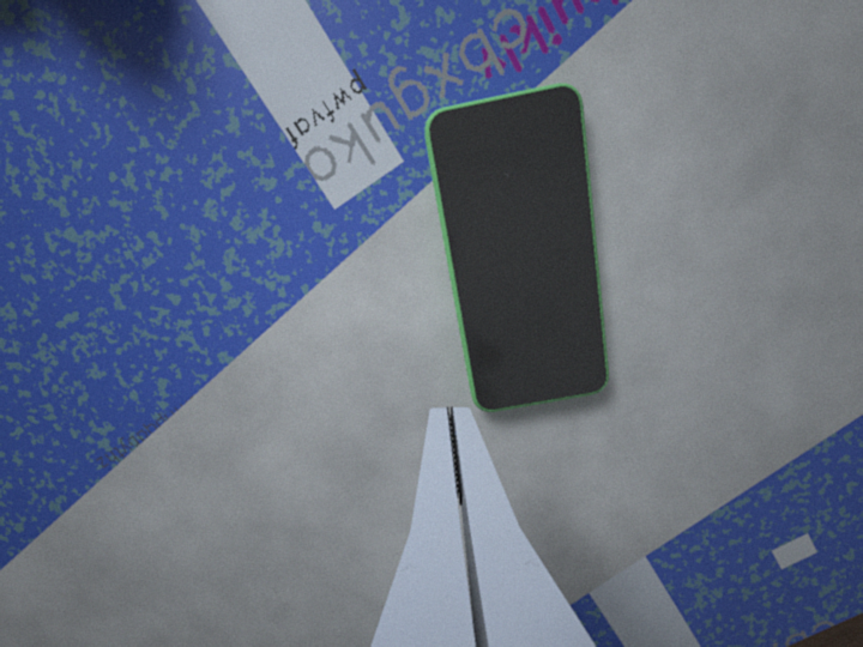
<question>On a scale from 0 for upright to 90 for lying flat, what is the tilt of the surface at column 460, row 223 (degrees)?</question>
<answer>90°</answer>
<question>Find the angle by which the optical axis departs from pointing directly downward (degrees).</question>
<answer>11°</answer>
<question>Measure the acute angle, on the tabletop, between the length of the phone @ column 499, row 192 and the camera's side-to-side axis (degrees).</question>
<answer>79°</answer>
